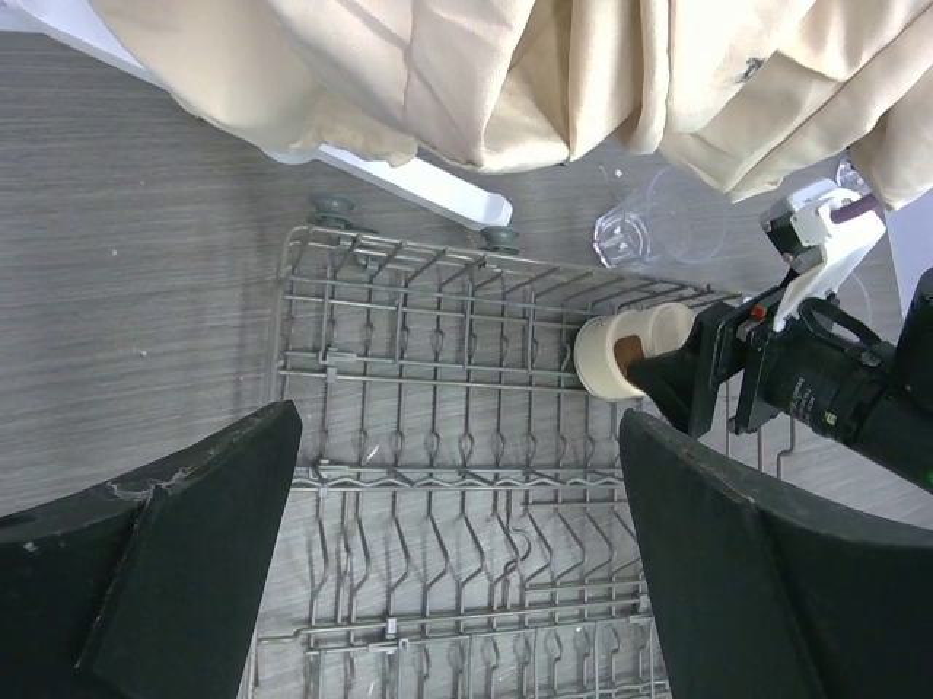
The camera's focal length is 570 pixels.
(1) distance gripper fingertips→the beige cloth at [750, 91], in centimetres? Roughly is fine. Digits only.
Solution: 15
(2) distance gripper fingertips→the tan-brown opaque cup, in centimetres? Roughly is fine. Digits only.
Solution: 32
(3) distance gripper fingertips→the dish rack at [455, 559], in centimetres? Roughly is fine. Digits only.
Solution: 35
